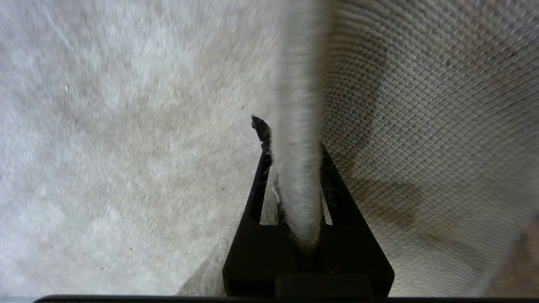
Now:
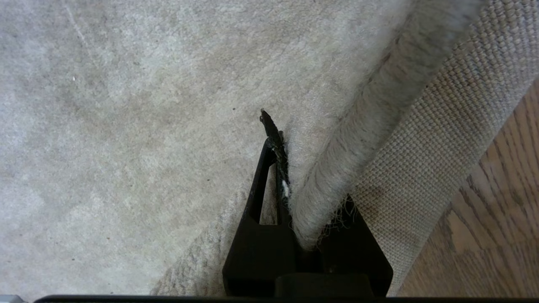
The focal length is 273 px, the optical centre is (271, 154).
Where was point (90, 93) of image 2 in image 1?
[85, 102]
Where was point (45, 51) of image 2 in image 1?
[33, 60]
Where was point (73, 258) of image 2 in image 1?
[102, 267]
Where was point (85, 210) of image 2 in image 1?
[104, 223]
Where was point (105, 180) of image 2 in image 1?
[118, 192]
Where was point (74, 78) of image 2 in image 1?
[67, 87]
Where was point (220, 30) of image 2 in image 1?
[214, 13]
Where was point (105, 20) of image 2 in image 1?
[85, 16]
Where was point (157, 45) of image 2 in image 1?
[146, 40]
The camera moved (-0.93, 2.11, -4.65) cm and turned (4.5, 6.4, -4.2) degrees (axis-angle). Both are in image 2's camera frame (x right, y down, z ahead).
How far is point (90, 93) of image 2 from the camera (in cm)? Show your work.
Match in image 1: (85, 102)
Lens distortion: small
With the camera's turn undone = (85, 102) rotated by (-4.5, -6.4, 4.2) degrees = (44, 105)
Disparity in x = 44 - 90 = -46 px
Pixels from centre = 44 - 271 = -227 px
Depth = (focal length · move right - pixels from centre · move ahead) / disparity = (273 · (-0.93) - (-227) · (-4.65)) / (-46) = (-253.89 - 1055.55) / (-46) = -1309.44 / (-46) = 28.5 cm
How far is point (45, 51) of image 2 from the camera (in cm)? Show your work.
Match in image 1: (33, 60)
Lens distortion: small
With the camera's turn undone = (33, 60) rotated by (-4.5, -6.4, 4.2) degrees = (-11, 55)
Disparity in x = -11 - 45 = -56 px
Pixels from centre = -11 - 271 = -282 px
Depth = (focal length · move right - pixels from centre · move ahead) / disparity = (273 · (-0.93) - (-282) · (-4.65)) / (-56) = (-253.89 - 1311.3) / (-56) = -1565.19 / (-56) = 27.9 cm
